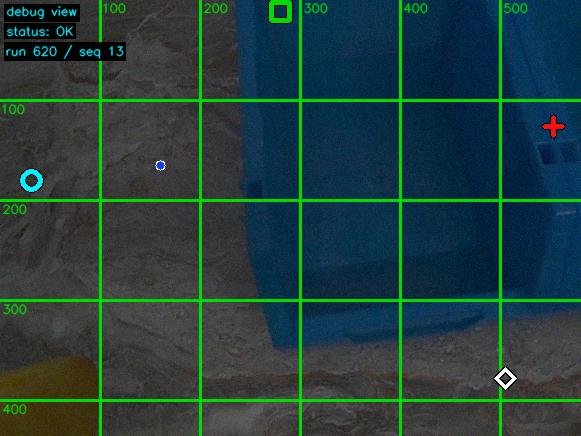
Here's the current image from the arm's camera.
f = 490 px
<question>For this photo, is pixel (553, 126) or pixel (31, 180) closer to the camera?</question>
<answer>pixel (553, 126)</answer>
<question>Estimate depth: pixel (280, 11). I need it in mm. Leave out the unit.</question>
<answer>337</answer>
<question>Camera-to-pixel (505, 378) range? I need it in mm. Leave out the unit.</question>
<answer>295</answer>
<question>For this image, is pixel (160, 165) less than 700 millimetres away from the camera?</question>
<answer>yes</answer>
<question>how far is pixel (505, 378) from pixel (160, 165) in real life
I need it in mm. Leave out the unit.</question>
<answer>281</answer>
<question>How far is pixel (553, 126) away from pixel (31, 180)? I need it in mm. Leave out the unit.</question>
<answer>362</answer>
